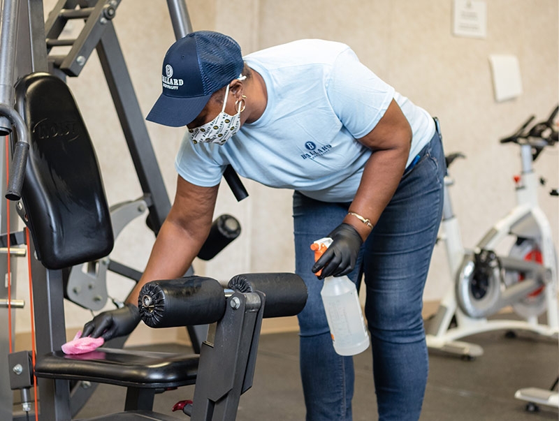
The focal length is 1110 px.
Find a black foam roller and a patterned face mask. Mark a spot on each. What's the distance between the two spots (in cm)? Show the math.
Black foam roller: at (182, 302), depth ≈ 230.6 cm
Patterned face mask: at (218, 126), depth ≈ 261.5 cm
Gap across the image ≈ 39.4 cm
Depth gap = 261.5 − 230.6 = 30.9 cm
Total distance = √(gap across the image² + depth gap²) = √(39.4² + 30.9²) = 50.1 cm
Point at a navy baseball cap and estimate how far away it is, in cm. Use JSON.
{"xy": [195, 75], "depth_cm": 250.9}
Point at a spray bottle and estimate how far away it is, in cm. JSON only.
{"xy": [342, 308], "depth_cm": 277.3}
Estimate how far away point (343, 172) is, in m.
2.886
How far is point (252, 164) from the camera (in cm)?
282.0
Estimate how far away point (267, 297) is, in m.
2.440
